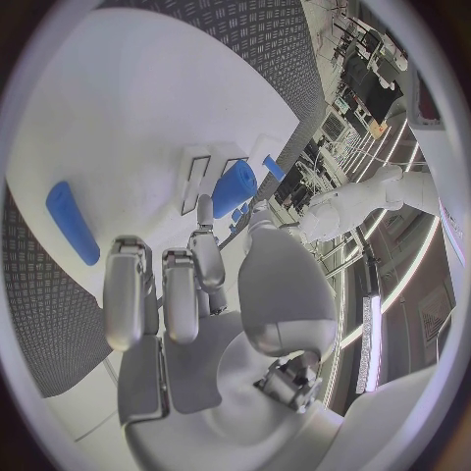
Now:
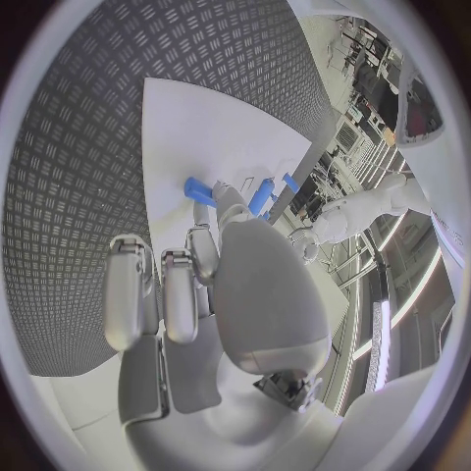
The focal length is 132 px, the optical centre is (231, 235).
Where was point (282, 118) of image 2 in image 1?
[257, 68]
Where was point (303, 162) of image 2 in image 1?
[291, 144]
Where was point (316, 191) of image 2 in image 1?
[301, 181]
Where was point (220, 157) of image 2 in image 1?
[136, 126]
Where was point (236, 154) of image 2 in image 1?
[173, 118]
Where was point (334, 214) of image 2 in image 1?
[324, 209]
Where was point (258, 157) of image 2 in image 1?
[220, 126]
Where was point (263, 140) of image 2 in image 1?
[225, 98]
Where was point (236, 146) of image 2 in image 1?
[169, 104]
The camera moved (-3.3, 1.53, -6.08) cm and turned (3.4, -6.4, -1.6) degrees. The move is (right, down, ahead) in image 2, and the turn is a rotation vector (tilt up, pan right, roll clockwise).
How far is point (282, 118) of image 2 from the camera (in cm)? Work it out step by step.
Same point in image 1: (257, 68)
Lens distortion: too large to triangulate
Estimated depth ≈ 14.1 cm
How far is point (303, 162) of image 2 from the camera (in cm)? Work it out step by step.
Same point in image 1: (291, 144)
Lens distortion: too large to triangulate
Estimated depth ≈ 35.6 cm
